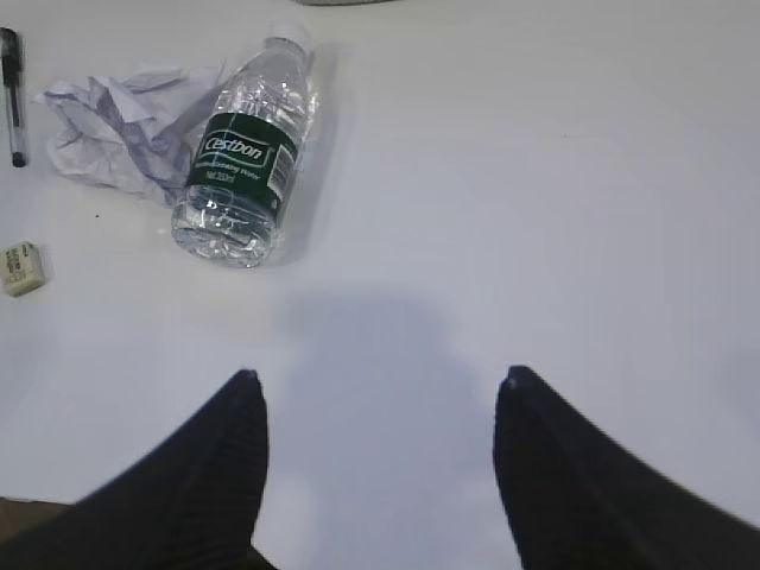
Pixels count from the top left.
Prompt: Would a person facing the camera need to reach to their right to get the paper at (112, 125)?
[a] no
[b] yes
Response: b

Prompt: Were the bottle at (244, 150) dragged directly away from the gripper, would it drift left or right in this view?
[a] right
[b] left
Response: b

Prompt: If you cut out the bottle at (244, 150) and the eraser at (21, 268) and pasted them in a row reversing their left-to-right order, which would be leftmost, the eraser at (21, 268) or the bottle at (244, 150)?
[a] the eraser
[b] the bottle
Response: b

Prompt: With the picture turned half a revolution, where would the eraser at (21, 268) lie relative to the gripper, left or right?
[a] left
[b] right
Response: b

